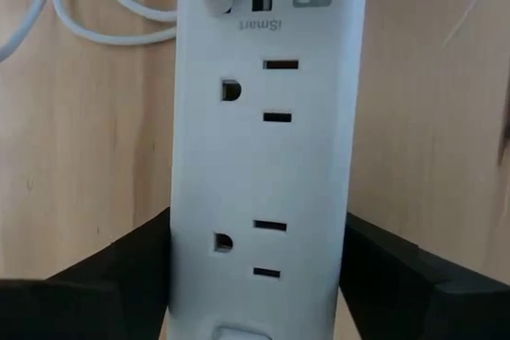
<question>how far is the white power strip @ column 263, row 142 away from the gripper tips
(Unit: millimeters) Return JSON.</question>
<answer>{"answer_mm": 44}</answer>
